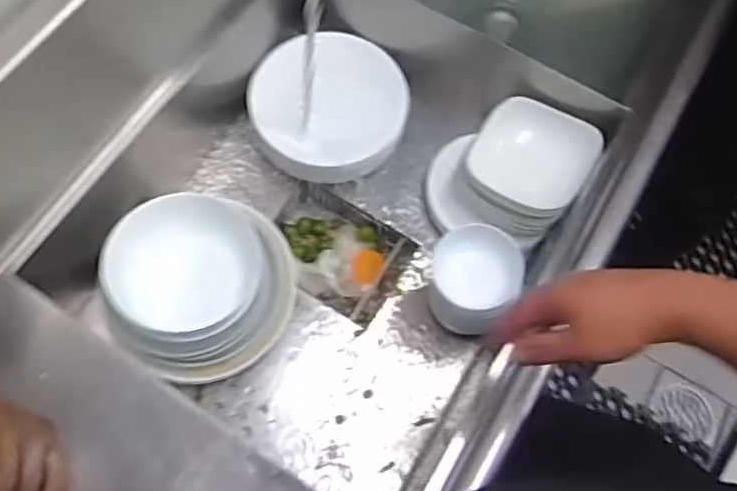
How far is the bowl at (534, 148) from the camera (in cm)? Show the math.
Opposite edges: (478, 130), (584, 183)
Physical span ≈ 15.9 cm
Span in pixels = √((584 - 478)² + (183 - 130)²) = 119 px
Focal length ≈ 680 px
Distance from the camera = focal length × physical span / span in pixels = 680 × 15.9 / 119 = 90.9 cm
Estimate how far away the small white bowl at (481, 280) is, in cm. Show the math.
Opposite edges: (474, 224), (474, 337)
Physical span ≈ 13.8 cm
Span in pixels = 337 - 224 = 113 px
Distance from the camera = focal length × physical span / span in pixels = 680 × 13.8 / 113 = 83.0 cm
